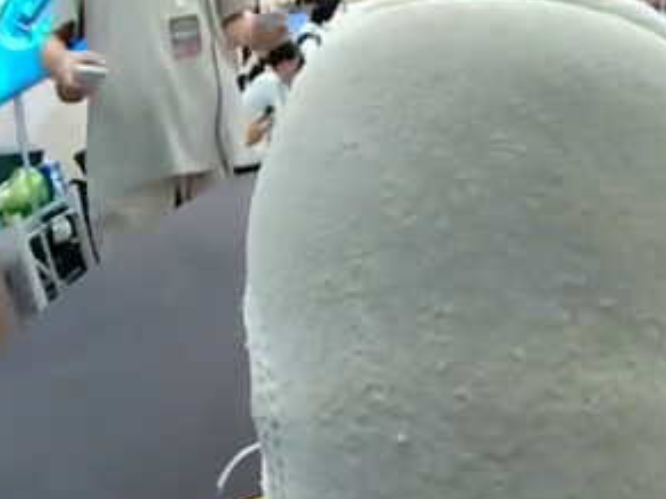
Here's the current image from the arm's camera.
Tell me: the surface at x=223, y=53 or the surface at x=545, y=282, which is nearer the camera?
Answer:
The surface at x=545, y=282.
Please tell me the depth of the surface at x=129, y=273 as seen from the camera.
Answer:
16.9 inches.
What depth would a depth sensor at the camera report for the surface at x=534, y=335?
Answer:
1.8 inches.
Give an estimate of the distance between the surface at x=545, y=282 and the surface at x=223, y=53.
Answer:
45.6 inches.
Give me the range from the camera to the surface at x=165, y=200.
Answer:
39.2 inches.
Report the point-to-point distance between the surface at x=129, y=273 and the surface at x=326, y=381.
Answer:
16.7 inches.
Estimate depth: the surface at x=326, y=381.
Answer:
2.1 inches.
